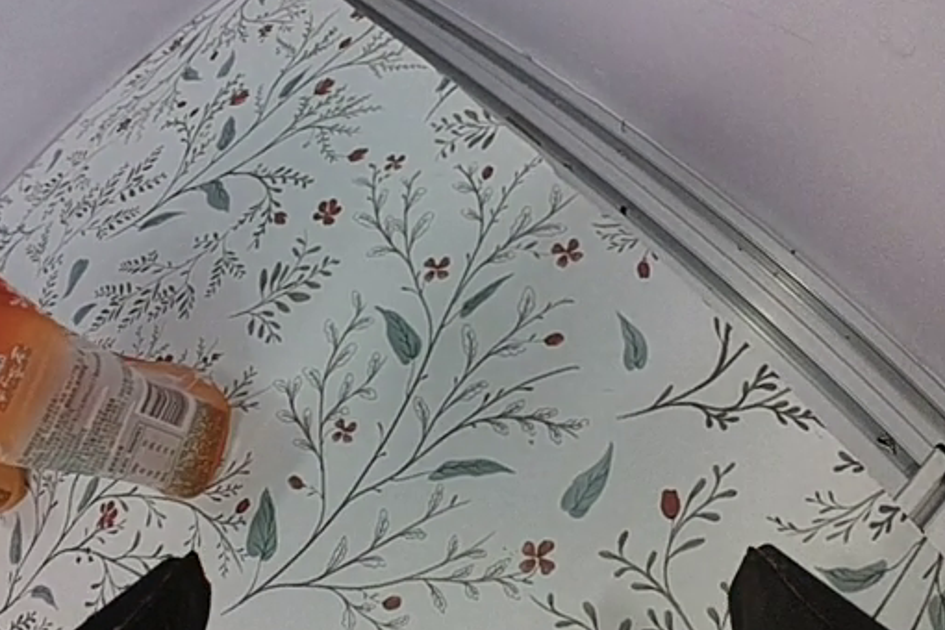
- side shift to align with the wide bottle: 0.14 m to the left
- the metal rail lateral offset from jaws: 0.11 m to the right
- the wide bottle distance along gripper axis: 0.09 m
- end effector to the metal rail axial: 0.21 m
